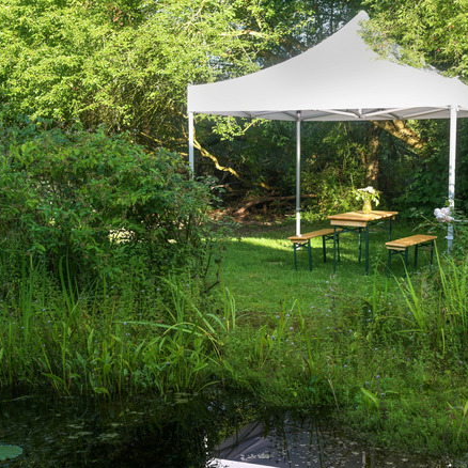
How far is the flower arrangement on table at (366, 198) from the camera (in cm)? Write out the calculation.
Edges: (367, 186), (367, 211)
True span ≈ 28.6 cm
Apparent span = 211 - 186 = 25 px
Focal length ≈ 650 px
Distance = focal length × true span / apparent span = 650 × 28.6 / 25 = 743.6 cm
